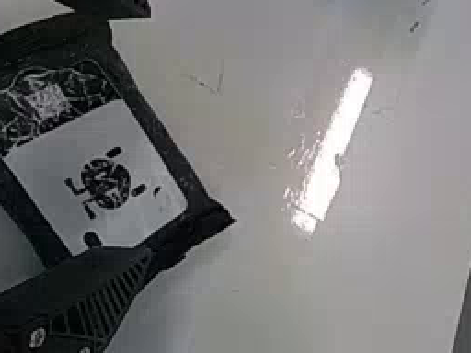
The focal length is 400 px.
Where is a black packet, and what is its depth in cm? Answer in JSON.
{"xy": [50, 91], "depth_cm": 18.4}
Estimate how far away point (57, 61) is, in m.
0.190
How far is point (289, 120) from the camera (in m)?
0.270
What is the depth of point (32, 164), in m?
0.174
